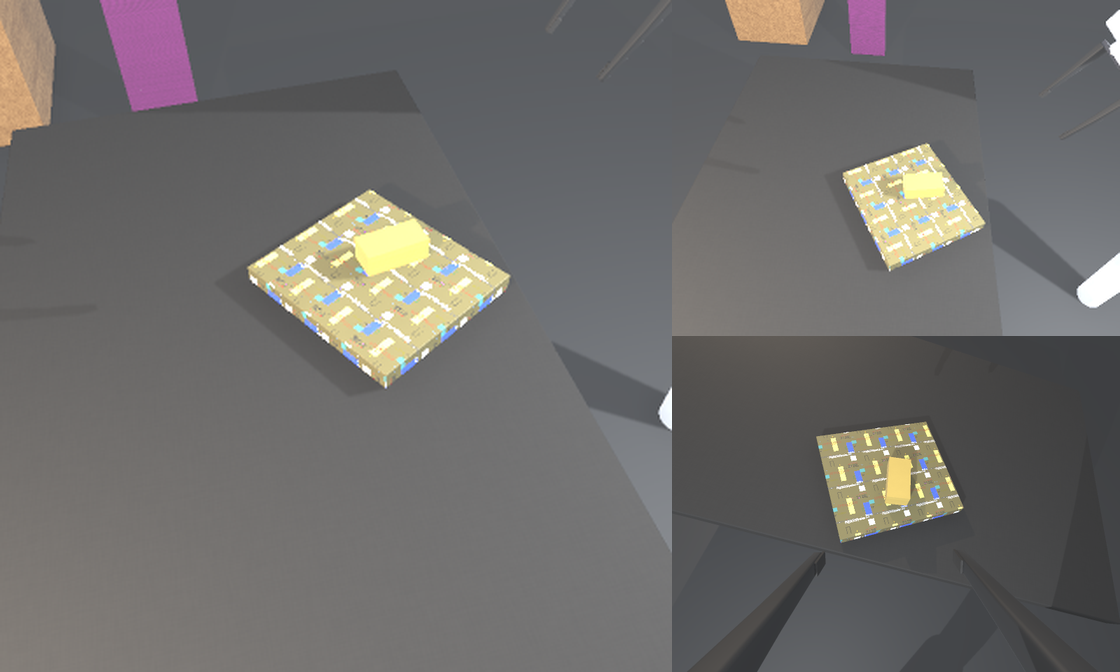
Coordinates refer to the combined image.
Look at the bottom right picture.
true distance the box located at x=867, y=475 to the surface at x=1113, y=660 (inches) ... 61
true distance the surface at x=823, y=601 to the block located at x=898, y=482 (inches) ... 32
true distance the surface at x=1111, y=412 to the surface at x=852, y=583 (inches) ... 95
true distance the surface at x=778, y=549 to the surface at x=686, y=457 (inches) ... 29
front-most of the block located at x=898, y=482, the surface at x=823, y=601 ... block located at x=898, y=482
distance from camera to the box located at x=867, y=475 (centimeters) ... 42
